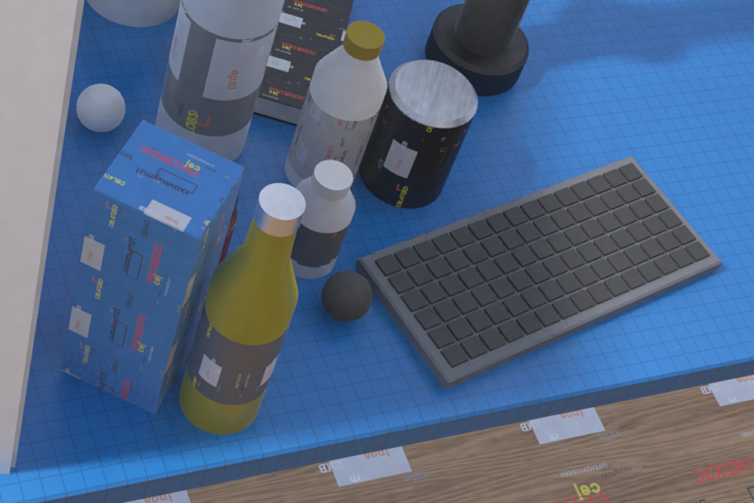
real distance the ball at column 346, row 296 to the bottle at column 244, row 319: 18 cm
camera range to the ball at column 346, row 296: 123 cm
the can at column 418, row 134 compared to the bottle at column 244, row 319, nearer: the bottle
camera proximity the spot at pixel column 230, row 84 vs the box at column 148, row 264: the box at column 148, row 264
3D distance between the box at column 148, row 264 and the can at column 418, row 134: 31 cm
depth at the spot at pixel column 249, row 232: 103 cm
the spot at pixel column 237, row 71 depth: 123 cm
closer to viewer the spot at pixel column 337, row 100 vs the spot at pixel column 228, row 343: the spot at pixel column 228, row 343
